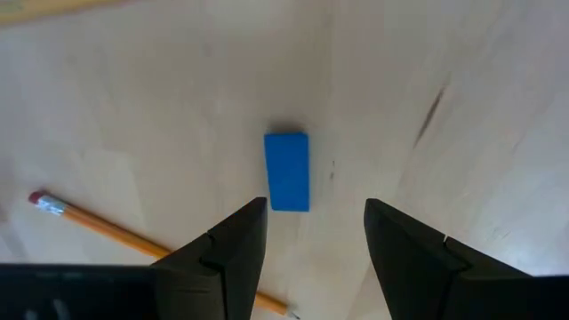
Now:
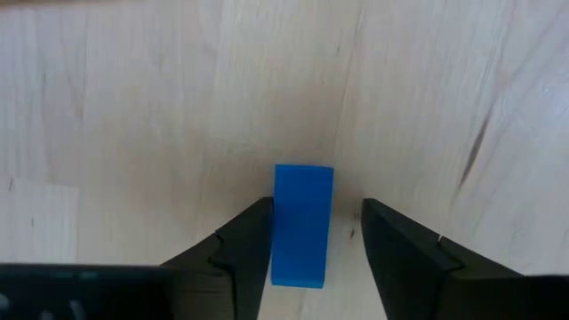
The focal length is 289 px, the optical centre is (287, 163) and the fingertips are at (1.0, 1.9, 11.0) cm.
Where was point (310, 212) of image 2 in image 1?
[295, 166]
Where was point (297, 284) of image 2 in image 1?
[291, 209]
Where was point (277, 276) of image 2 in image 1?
[277, 205]
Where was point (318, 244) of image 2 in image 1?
[302, 187]
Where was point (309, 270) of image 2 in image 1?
[299, 201]
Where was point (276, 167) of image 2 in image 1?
[264, 137]
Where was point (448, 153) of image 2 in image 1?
[408, 113]
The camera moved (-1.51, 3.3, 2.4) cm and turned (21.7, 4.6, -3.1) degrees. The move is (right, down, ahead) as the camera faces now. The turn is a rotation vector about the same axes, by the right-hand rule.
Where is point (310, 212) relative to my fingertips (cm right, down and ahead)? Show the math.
Same point in image 1: (295, 166)
Lens distortion: small
With the camera's turn undone = (295, 166) rotated by (-21.7, -4.6, 3.1) degrees = (268, 281)
Parallax in y = 281 - 212 = 69 px
Pixels from centre = 281 - 163 = 118 px
Depth = (focal length * move down - pixels from centre * move ahead) / parallax = (289 * 3.3 - 118 * 2.4) / 69 = (953.7 - 283.2) / 69 = 670.5 / 69 = 9.7 cm
Right of the camera = (x - centre x) * depth / focal length = (310 - 287) * 9.7 / 289 = 0.8 cm
Down from the camera = (y - centre y) * depth / focal length = (212 - 163) * 9.7 / 289 = 1.6 cm
Offset = (right, down, depth) - fingertips = (0.8, 1.6, 9.7) - (1.0, 1.9, 11.0) = (-0.2, -0.3, -1.3) cm
Between the fingers? yes
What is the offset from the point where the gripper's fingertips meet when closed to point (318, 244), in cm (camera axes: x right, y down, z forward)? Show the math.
Same point in image 1: (302, 187)
Lens distortion: small
With the camera's turn undone = (302, 187) rotated by (-21.7, -4.6, 3.1) degrees = (274, 307)
Parallax in y = 307 - 244 = 63 px
Pixels from centre = 307 - 163 = 144 px
Depth = (focal length * move down - pixels from centre * move ahead) / parallax = (289 * 3.3 - 144 * 2.4) / 63 = (953.7 - 345.6) / 63 = 608.1 / 63 = 9.7 cm
Right of the camera = (x - centre x) * depth / focal length = (318 - 287) * 9.7 / 289 = 1.0 cm
Down from the camera = (y - centre y) * depth / focal length = (244 - 163) * 9.7 / 289 = 2.7 cm
Offset = (right, down, depth) - fingertips = (1.0, 2.7, 9.7) - (1.0, 1.9, 11.0) = (0.0, 0.8, -1.3) cm
Between the fingers? yes
